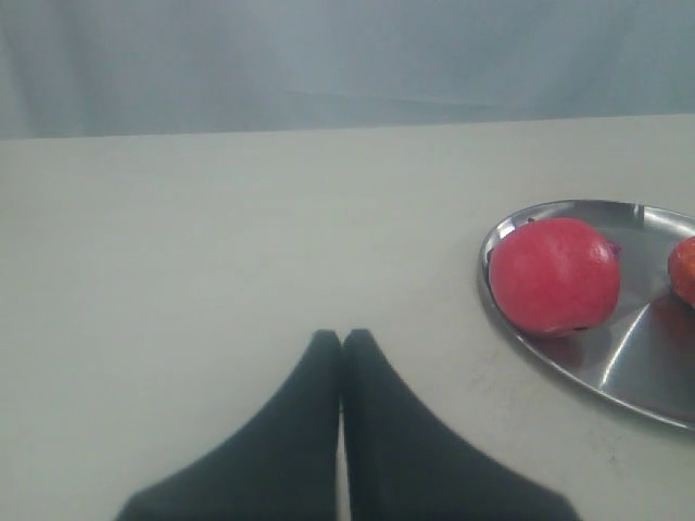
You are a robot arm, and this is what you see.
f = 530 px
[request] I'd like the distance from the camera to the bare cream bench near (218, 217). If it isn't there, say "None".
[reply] The range from the camera to the bare cream bench near (218, 217) is 48.6 cm.
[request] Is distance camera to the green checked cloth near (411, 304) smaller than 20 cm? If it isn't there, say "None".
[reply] None
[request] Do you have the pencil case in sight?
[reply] no
